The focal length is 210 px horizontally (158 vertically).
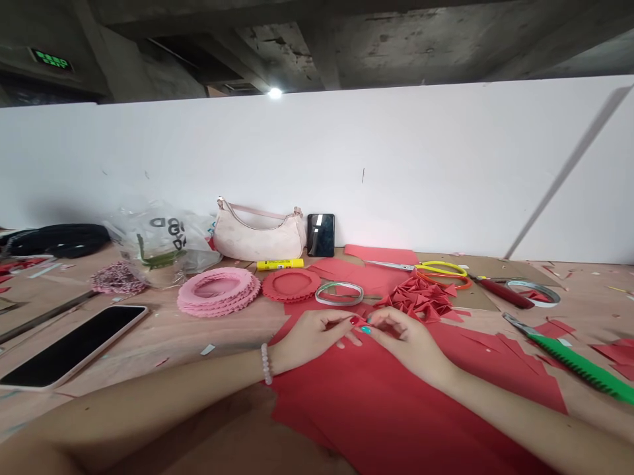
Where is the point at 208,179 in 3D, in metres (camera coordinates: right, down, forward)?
(-0.311, -0.225, 0.599)

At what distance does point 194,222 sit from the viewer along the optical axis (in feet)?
1.631

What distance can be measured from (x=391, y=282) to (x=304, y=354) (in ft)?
0.930

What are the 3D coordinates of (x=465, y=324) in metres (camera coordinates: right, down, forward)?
(0.257, 0.199, 0.357)

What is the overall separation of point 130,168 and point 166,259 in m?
0.469

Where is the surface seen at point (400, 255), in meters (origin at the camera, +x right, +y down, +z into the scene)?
(0.234, 0.066, 0.574)

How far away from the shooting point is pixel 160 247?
1.409ft

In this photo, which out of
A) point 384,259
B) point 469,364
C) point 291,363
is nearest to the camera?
point 291,363

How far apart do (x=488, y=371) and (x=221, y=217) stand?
0.614 meters

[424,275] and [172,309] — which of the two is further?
[424,275]

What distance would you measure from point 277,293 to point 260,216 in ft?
1.033

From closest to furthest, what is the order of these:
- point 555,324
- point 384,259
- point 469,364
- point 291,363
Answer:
1. point 291,363
2. point 469,364
3. point 555,324
4. point 384,259

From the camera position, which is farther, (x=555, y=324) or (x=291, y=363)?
(x=555, y=324)

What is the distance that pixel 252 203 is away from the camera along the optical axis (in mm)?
613

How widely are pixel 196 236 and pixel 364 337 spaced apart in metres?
0.455

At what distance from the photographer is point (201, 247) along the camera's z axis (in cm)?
51.8

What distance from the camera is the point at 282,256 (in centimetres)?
53.6

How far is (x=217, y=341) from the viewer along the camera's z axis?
328 millimetres

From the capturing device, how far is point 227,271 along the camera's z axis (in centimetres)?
47.6

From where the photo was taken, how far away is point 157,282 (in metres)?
0.438

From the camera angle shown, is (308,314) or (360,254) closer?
(308,314)

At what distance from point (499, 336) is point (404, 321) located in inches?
7.87

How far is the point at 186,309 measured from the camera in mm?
377
